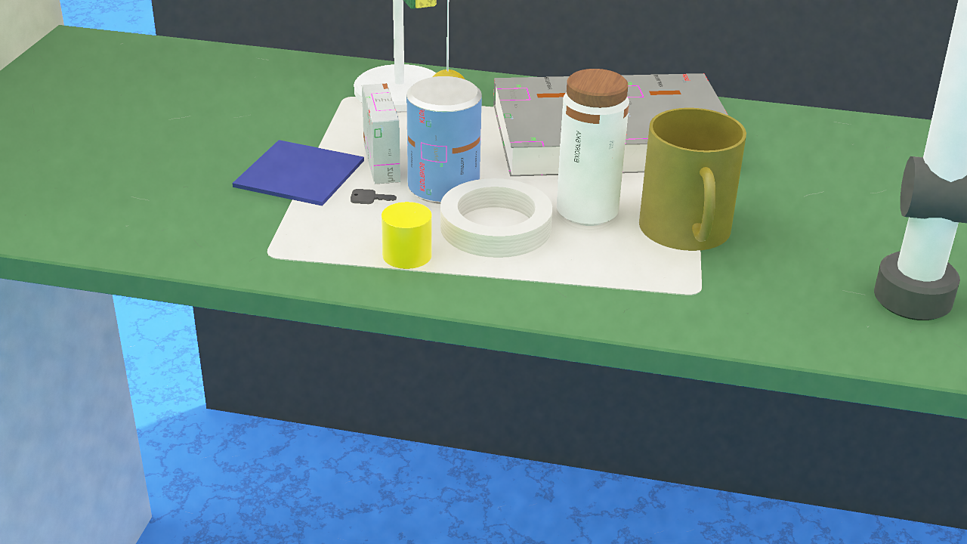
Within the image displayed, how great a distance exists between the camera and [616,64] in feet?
5.898

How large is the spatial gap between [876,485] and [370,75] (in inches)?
47.52

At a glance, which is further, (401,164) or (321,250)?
(401,164)

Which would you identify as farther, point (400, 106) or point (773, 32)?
point (773, 32)

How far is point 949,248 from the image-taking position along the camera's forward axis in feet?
3.521

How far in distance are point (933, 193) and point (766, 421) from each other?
43.84 inches

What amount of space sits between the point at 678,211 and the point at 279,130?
0.473 metres

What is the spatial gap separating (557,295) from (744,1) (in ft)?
2.520

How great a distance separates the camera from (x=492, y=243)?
3.795 feet

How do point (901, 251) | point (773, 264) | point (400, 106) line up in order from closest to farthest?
1. point (901, 251)
2. point (773, 264)
3. point (400, 106)

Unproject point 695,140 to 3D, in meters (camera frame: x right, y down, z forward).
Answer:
(0.209, -0.130, 1.213)

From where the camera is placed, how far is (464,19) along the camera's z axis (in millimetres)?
1808

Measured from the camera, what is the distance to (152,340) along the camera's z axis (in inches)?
99.60

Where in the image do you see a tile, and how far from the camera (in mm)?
(299, 172), 1282 mm

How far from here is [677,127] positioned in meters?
1.204

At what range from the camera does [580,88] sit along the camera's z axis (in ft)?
3.743

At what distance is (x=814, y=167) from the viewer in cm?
132.9

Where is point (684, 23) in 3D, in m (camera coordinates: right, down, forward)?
(0.285, -0.351, 1.742)
